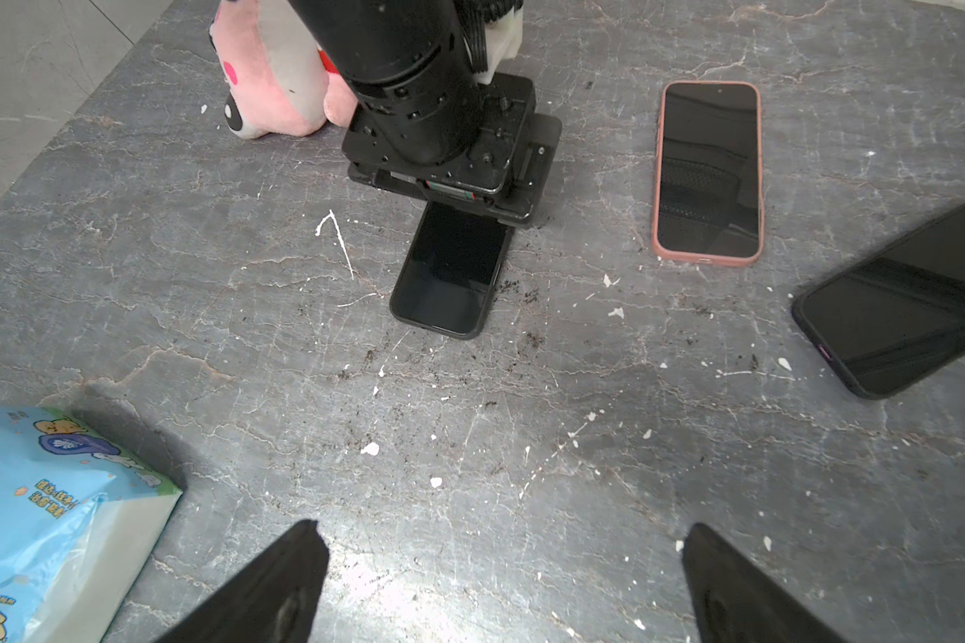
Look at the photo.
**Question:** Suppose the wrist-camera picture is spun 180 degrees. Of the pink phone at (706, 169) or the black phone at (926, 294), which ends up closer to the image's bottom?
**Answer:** the pink phone

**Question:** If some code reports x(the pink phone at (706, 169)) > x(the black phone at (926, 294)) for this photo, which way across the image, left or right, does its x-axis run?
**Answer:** left

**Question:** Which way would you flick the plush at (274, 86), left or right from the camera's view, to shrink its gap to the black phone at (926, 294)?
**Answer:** right

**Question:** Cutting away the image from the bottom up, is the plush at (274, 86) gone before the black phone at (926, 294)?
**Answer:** no

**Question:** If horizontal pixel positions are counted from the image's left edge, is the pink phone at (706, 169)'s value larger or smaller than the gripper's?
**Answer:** larger

